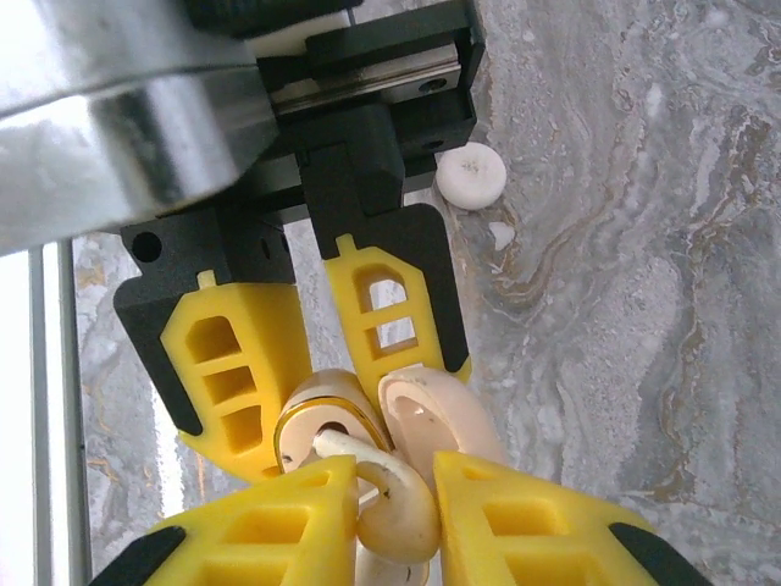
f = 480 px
1. what correction lines the end effector up with the case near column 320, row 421? horizontal and vertical
(Unit: m) Format: JSON Count left and down as positive.
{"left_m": 0.015, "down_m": -0.009}
2. Tell me if the round white disc is further right than the fingers. Format: JSON
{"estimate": true}
3. Please say distance from gripper finger tip until the earbud. (Unit: m) Format: JSON
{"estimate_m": 0.010}
4. How far must you still advance to be level with the round white disc? (Unit: m) Format: JSON
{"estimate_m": 0.262}
